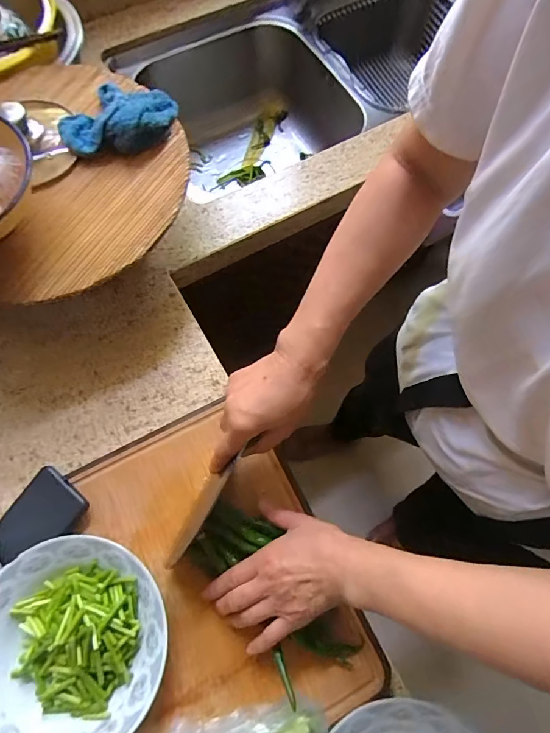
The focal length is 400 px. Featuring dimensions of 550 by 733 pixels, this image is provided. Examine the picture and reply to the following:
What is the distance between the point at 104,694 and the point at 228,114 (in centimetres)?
102.4

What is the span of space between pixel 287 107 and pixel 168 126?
1.714 feet

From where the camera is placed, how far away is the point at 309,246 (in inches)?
33.69

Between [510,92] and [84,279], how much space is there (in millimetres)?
420

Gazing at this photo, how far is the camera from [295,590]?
15.03 inches

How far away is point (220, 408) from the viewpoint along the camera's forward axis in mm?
512

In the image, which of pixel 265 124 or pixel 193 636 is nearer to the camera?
pixel 193 636

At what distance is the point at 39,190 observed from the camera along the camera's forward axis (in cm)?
48.4

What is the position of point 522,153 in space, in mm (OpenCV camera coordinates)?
(143, -124, 225)

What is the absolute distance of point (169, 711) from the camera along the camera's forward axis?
41.4 cm

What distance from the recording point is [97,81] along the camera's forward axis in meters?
0.54

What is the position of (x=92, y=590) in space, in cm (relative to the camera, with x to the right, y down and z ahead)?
(-18.8, 23.1, 42.2)

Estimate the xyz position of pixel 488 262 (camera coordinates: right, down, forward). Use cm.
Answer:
(13.4, -6.5, 24.5)

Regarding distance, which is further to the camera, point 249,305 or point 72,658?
point 249,305

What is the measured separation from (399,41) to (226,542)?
3.588 feet

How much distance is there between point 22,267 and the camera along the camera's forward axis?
1.465ft

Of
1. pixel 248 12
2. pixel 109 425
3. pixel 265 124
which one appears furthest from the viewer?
pixel 265 124

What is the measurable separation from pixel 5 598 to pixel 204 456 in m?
0.24

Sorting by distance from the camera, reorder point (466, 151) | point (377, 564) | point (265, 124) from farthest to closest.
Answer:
point (265, 124) → point (377, 564) → point (466, 151)

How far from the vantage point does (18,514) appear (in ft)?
1.53

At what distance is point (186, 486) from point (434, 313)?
351 mm

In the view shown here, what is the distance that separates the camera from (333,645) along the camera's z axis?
1.387 feet

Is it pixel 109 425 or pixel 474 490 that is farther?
pixel 109 425
